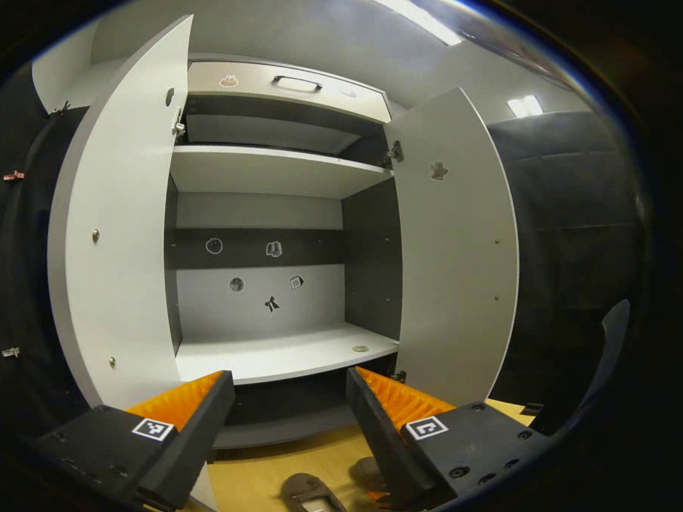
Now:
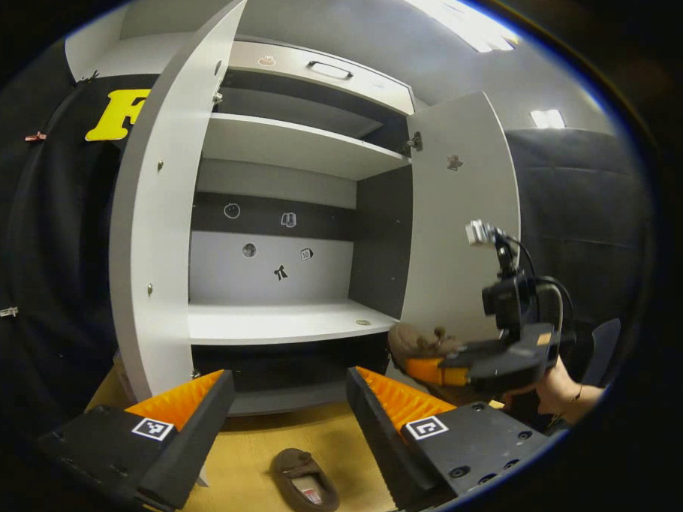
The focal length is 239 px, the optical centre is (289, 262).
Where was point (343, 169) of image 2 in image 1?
[324, 189]
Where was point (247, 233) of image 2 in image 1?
[232, 267]
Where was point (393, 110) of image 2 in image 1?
[369, 120]
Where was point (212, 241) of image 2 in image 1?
[198, 279]
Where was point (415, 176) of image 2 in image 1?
[399, 189]
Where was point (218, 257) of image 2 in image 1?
[205, 295]
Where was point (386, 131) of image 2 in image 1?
[364, 143]
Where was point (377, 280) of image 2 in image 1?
[373, 301]
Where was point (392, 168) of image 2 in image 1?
[375, 183]
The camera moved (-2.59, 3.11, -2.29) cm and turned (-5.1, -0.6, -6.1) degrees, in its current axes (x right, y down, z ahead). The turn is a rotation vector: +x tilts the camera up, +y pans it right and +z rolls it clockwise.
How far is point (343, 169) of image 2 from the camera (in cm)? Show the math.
In image 1: (324, 189)
Lens distortion: too large to triangulate
Depth ~ 61.8 cm
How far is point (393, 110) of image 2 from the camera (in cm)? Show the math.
In image 1: (369, 120)
Lens distortion: too large to triangulate
Depth ~ 45.6 cm
